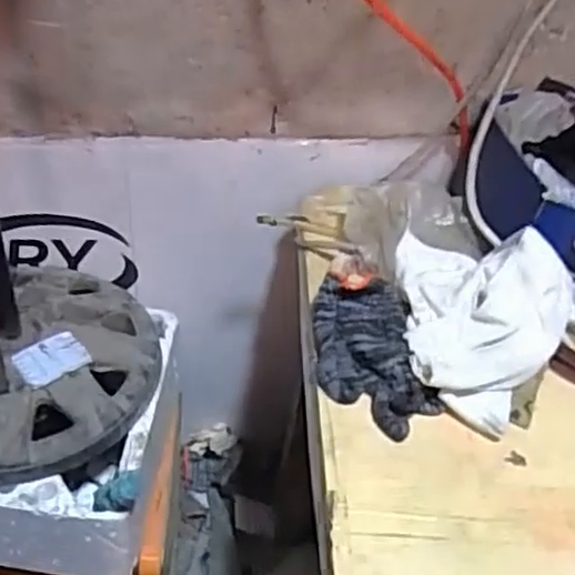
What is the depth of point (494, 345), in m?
0.571
